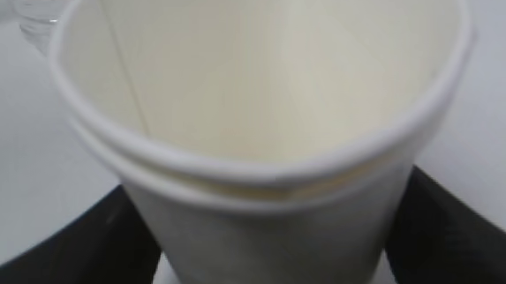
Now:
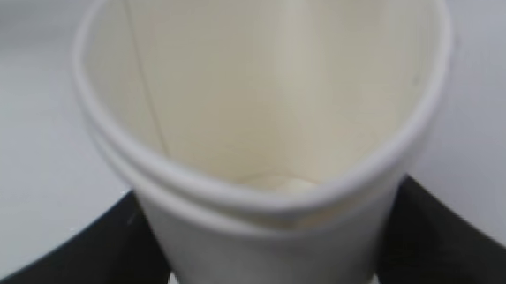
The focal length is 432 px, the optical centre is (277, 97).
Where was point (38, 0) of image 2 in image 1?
out of view
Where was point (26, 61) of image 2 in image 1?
out of view
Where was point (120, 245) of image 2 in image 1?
on the gripper
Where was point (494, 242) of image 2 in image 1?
on the gripper
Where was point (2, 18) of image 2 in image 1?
out of view
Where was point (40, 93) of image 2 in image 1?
out of view
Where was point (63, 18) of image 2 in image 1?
out of view
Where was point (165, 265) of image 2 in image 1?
on the gripper
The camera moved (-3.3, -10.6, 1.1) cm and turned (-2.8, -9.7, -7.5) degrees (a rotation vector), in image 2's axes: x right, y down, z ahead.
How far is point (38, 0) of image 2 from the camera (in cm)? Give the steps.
Match in image 1: out of view, so can't triangulate
Depth by eye ≈ 40.8 cm
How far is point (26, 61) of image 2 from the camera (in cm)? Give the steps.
Match in image 1: out of view, so can't triangulate
Depth by eye ≈ 33.4 cm
